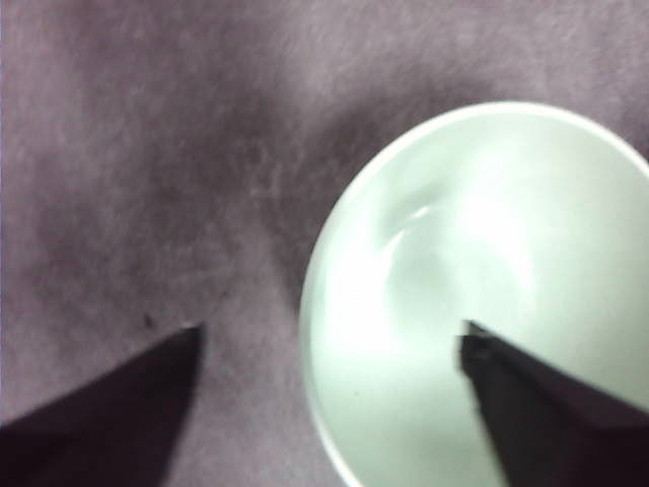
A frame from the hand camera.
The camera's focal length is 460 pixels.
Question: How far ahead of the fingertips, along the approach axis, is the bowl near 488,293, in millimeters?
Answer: 57

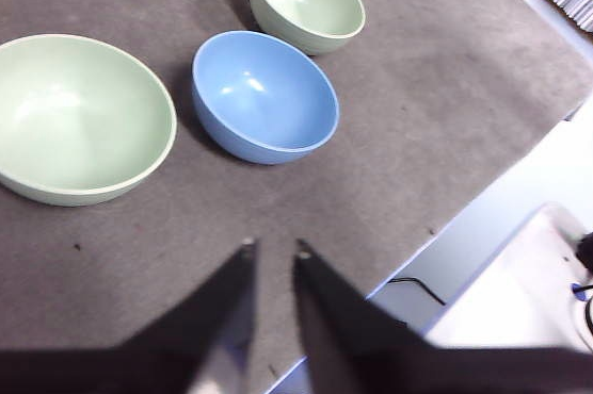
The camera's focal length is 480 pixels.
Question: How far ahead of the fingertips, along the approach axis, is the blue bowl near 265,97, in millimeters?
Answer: 355

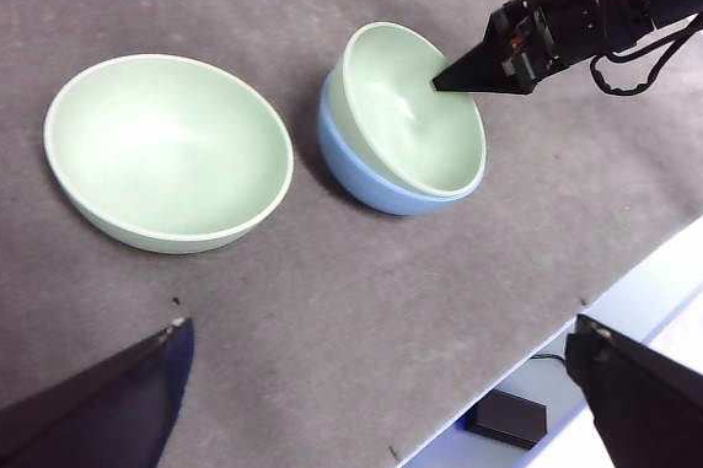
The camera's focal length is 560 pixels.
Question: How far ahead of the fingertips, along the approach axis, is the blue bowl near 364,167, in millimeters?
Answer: 242

